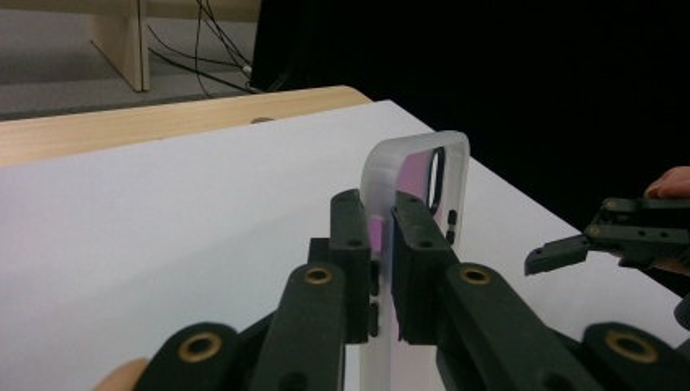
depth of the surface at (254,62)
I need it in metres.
1.481
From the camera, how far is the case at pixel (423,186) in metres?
0.165
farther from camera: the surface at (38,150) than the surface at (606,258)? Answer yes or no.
no
